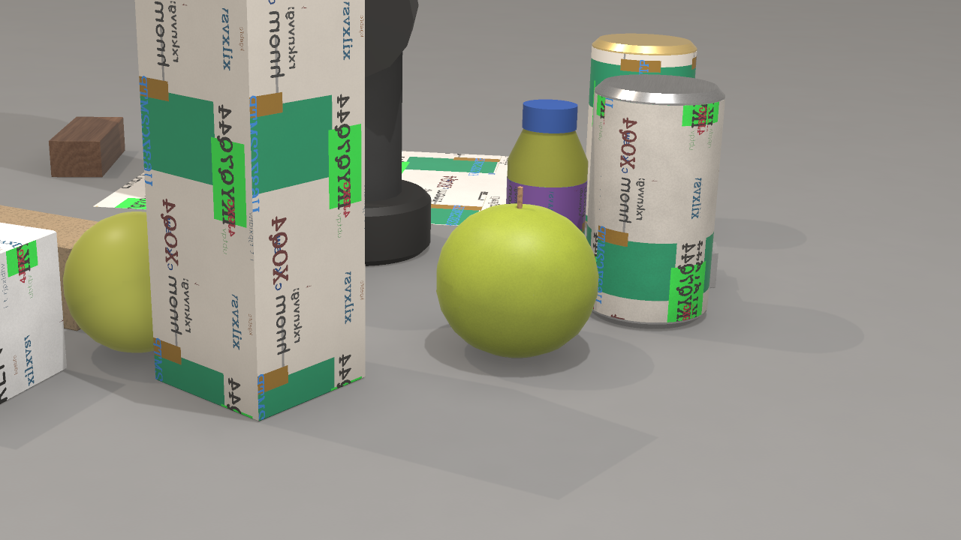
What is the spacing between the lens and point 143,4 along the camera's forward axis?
529 mm

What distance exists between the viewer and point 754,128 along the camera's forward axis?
117.2 centimetres

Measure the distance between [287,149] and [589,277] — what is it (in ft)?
0.524

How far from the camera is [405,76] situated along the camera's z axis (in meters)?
1.397

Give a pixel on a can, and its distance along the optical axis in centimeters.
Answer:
(654, 197), 63.9 centimeters

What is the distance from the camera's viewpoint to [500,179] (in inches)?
37.85

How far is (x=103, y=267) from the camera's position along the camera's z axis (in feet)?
1.898

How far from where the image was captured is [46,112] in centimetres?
115.5

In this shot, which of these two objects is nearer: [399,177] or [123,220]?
[123,220]

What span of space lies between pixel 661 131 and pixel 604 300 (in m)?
0.094

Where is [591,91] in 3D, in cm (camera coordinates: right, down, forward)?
(7.0, -11.3, 81.7)

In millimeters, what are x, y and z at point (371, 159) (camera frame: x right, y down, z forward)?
(-63, -64, 749)

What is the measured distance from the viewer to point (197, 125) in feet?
1.722

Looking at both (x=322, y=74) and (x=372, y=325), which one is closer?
(x=322, y=74)

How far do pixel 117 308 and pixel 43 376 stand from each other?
0.045m

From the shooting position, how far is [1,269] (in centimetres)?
54.3

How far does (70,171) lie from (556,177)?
1.355 feet

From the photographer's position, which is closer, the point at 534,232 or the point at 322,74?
the point at 322,74
